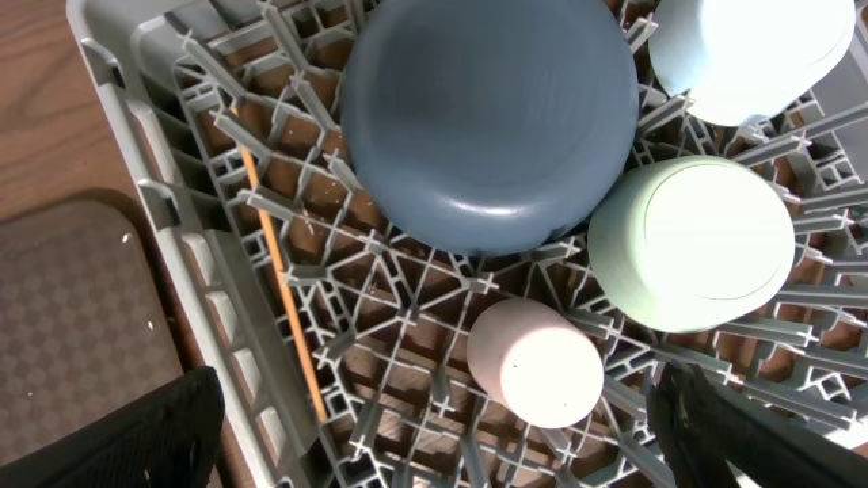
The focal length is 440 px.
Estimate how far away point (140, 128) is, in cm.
27.6
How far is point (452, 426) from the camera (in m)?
0.337
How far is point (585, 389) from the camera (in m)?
0.238
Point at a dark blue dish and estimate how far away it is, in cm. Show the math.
Position in the image: (488, 115)
Edges: (342, 128), (635, 128)
Apparent size = 635 − 342 = 293 px
Actual size ≈ 18.0 cm
Distance = focal length × actual size ÷ apparent size = 440 × 18.0 ÷ 293 = 27.0 cm
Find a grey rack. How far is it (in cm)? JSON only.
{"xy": [204, 176], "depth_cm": 33.6}
